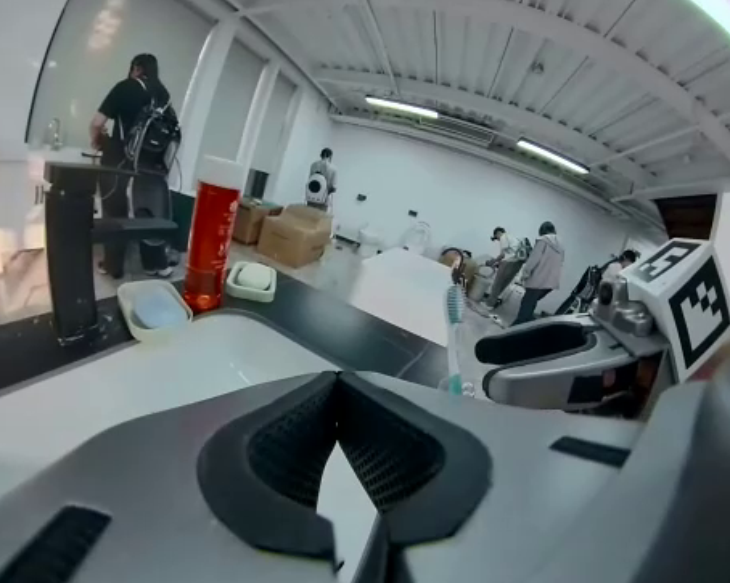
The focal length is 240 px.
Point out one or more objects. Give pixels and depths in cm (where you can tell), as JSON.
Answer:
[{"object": "soap dish", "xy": [250, 280], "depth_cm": 39.2}, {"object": "red bottle", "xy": [208, 244], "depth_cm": 27.2}, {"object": "small pale dish", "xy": [155, 310], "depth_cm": 22.9}, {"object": "toothbrush", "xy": [452, 323], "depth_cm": 20.2}, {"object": "black faucet", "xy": [68, 252]}]

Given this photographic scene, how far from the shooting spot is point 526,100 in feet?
7.267

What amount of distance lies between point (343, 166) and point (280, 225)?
2.529 metres

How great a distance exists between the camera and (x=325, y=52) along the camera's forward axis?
2.352 meters

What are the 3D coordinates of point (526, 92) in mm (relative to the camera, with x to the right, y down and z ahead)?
(2018, -2248, 2063)

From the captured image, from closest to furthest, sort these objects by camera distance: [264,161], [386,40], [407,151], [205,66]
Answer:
[205,66] → [386,40] → [264,161] → [407,151]

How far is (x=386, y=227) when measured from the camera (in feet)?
14.913

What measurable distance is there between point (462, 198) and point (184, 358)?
184.87 inches

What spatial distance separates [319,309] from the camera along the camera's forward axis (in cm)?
45.2

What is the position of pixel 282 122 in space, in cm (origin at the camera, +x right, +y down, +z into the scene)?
(-129.9, -271.2, 318.5)

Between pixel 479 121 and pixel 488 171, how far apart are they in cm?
94.0

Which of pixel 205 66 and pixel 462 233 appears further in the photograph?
pixel 462 233

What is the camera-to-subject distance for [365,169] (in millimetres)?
4267

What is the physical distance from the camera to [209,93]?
1780 millimetres

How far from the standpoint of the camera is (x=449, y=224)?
430.1 cm

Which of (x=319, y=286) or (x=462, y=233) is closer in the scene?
(x=319, y=286)

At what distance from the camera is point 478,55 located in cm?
174.6

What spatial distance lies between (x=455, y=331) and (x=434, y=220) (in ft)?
14.789
